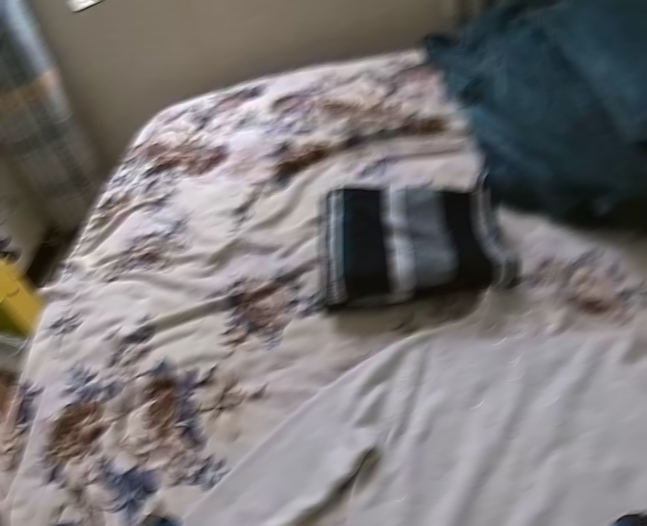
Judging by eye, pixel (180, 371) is twenty-six inches from the camera.
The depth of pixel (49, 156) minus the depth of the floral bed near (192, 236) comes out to twenty-three inches.
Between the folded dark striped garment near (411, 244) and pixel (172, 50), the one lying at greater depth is pixel (172, 50).
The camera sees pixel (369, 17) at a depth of fifty-four inches.
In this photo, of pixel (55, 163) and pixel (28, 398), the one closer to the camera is pixel (28, 398).
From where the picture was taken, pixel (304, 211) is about thirty-three inches away.
